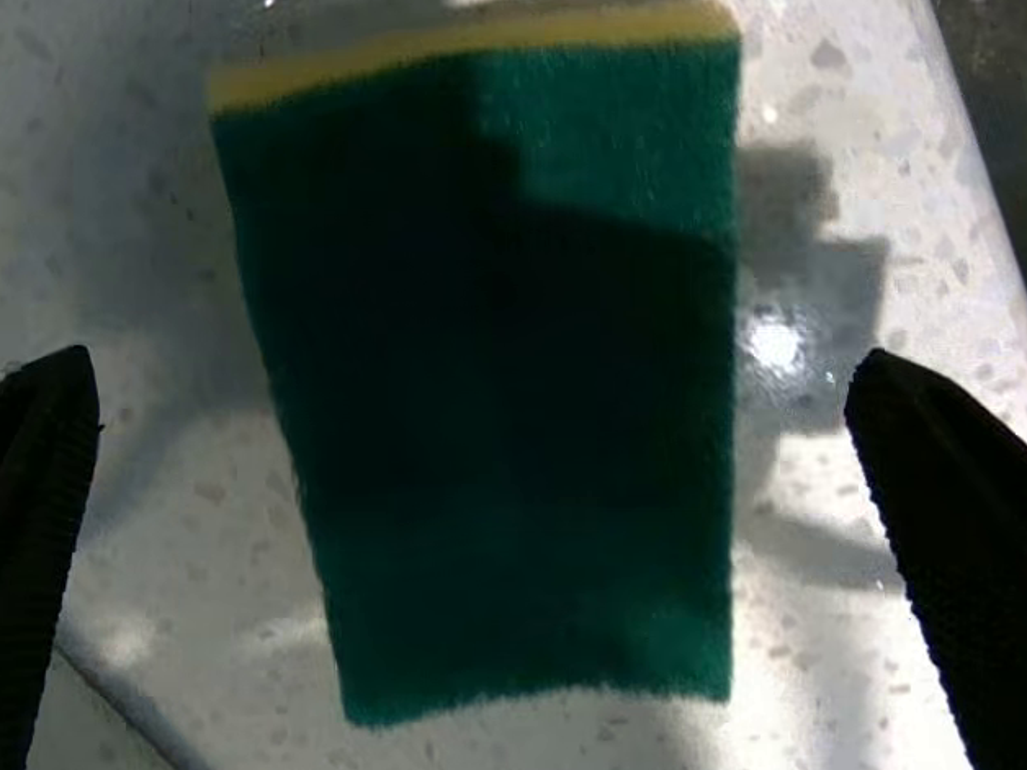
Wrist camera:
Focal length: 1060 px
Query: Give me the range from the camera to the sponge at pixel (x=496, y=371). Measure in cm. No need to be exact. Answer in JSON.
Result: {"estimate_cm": 13}
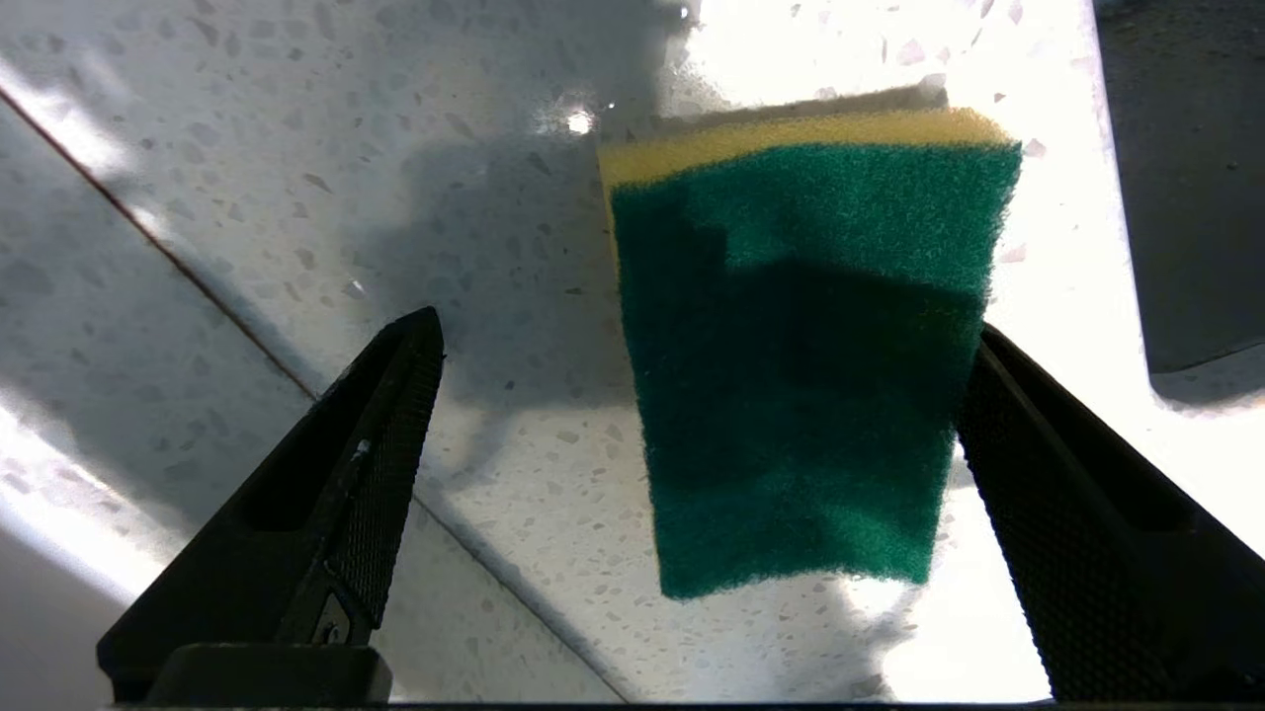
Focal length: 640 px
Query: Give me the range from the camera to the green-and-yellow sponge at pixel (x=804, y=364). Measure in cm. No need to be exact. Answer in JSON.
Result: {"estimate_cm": 11}
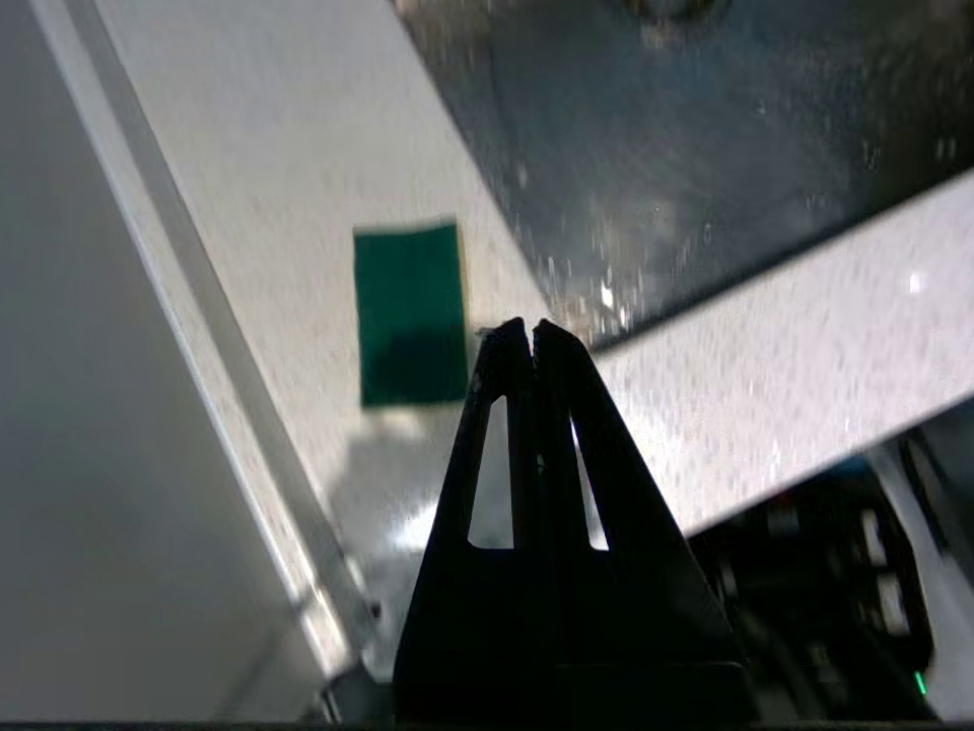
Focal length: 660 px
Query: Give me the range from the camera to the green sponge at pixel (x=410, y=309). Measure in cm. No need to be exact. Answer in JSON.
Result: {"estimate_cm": 33}
